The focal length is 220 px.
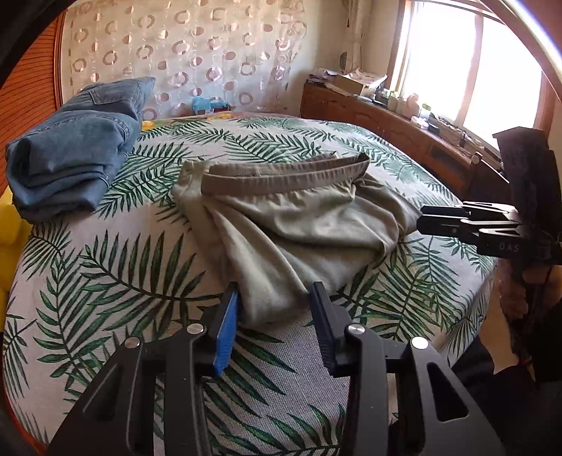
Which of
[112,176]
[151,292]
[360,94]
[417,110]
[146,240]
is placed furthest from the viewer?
[360,94]

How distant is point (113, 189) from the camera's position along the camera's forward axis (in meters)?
0.205

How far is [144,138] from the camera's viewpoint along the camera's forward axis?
315 mm

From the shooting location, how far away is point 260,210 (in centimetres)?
13.7

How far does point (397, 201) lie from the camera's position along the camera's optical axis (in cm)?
18.9

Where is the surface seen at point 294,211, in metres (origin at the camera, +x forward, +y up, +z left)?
(0.146, 0.017, -0.013)

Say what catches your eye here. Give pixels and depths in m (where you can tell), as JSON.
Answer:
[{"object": "bright window", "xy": [474, 63]}, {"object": "bed", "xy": [105, 267], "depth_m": 0.137}, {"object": "grey-green pants", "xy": [292, 225], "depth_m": 0.144}, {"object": "patterned curtain", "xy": [183, 53]}, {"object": "wooden sideboard", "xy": [386, 123], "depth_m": 1.326}]

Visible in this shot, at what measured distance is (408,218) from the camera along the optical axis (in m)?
0.184

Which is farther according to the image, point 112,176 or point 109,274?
point 112,176

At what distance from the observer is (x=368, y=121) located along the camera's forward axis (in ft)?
4.833

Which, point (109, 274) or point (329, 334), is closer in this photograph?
point (329, 334)

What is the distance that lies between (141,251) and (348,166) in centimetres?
19.4

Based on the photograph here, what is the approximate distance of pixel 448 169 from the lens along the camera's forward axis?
988 mm

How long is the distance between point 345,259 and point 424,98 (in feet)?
6.814

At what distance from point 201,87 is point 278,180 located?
219.4 cm

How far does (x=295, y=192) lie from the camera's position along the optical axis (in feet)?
0.503

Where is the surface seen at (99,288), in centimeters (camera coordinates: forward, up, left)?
(12.3, -4.1, 13.5)

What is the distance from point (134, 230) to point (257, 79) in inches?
90.21
